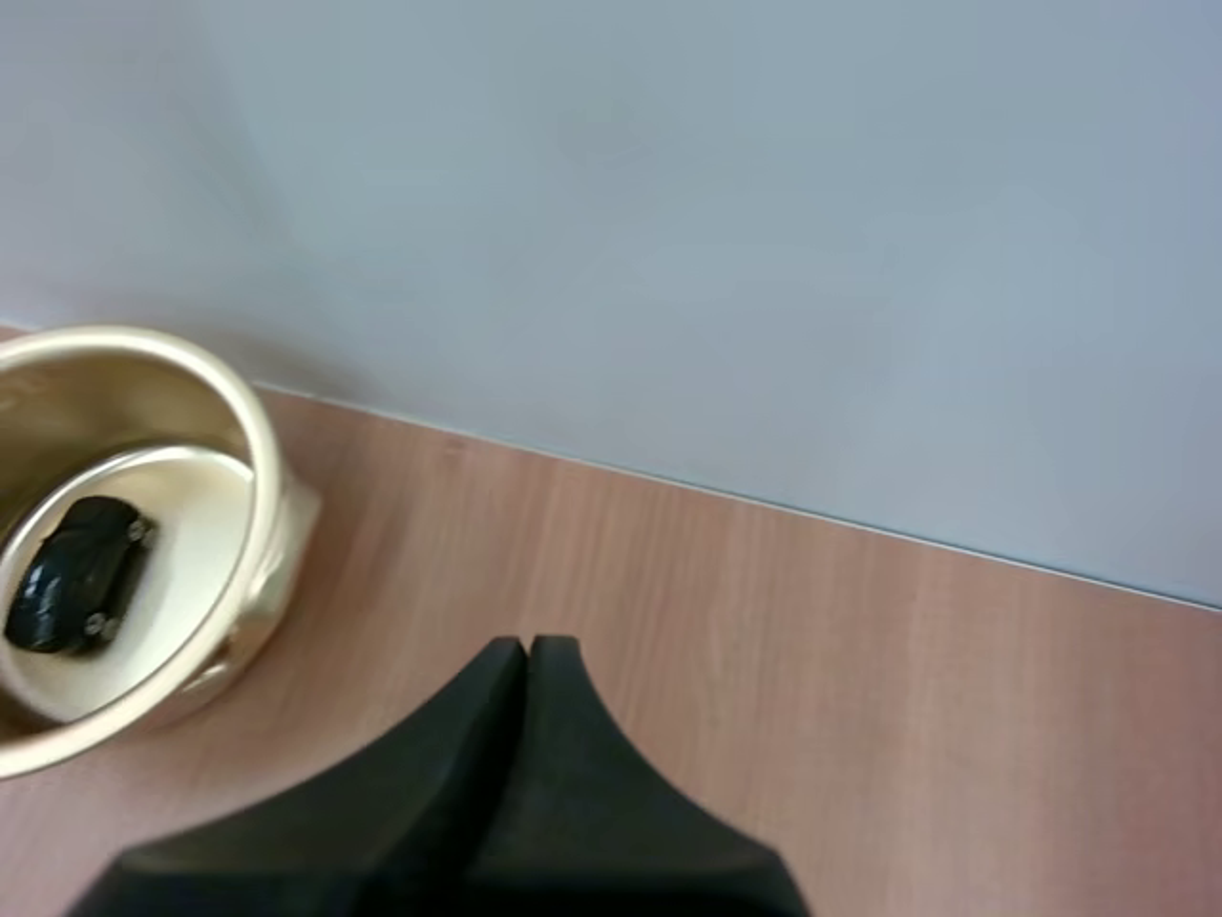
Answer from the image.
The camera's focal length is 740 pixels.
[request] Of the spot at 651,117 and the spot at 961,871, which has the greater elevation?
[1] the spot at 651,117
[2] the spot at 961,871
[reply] [1] the spot at 651,117
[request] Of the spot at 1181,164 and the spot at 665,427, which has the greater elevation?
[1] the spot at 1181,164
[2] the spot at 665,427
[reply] [1] the spot at 1181,164
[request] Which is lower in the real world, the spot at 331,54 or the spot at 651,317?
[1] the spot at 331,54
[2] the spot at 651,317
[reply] [2] the spot at 651,317
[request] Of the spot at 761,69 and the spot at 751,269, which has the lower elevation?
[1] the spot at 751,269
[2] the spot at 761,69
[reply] [1] the spot at 751,269
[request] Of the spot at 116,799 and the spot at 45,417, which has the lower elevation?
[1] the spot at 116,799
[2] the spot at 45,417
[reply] [1] the spot at 116,799
